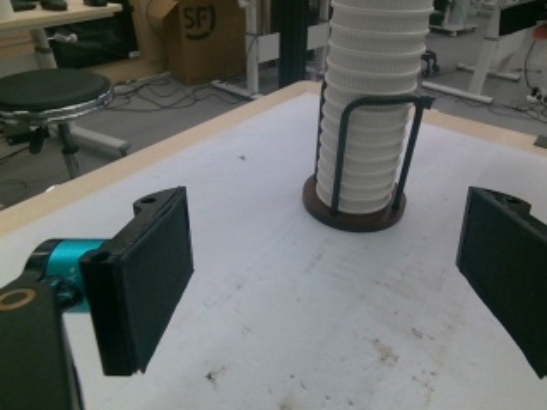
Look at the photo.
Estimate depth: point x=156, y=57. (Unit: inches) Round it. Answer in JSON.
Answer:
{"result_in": 105}
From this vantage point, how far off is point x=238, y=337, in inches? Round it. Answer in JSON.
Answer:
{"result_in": 10}
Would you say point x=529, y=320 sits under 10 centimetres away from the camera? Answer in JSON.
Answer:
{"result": true}
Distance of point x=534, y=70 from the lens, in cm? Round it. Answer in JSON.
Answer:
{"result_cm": 285}
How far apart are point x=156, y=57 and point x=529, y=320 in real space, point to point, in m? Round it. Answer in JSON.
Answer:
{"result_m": 2.93}
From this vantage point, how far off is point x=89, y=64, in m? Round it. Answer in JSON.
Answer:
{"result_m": 2.44}
